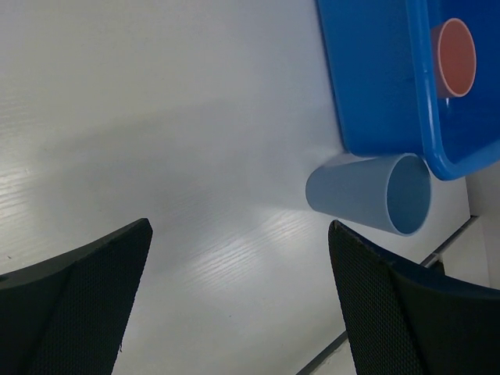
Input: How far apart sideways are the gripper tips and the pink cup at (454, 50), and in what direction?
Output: Should be 25.0 centimetres to the right.
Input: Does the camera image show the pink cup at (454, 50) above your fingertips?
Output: Yes.
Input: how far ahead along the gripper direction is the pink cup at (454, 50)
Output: The pink cup at (454, 50): 28.3 centimetres.
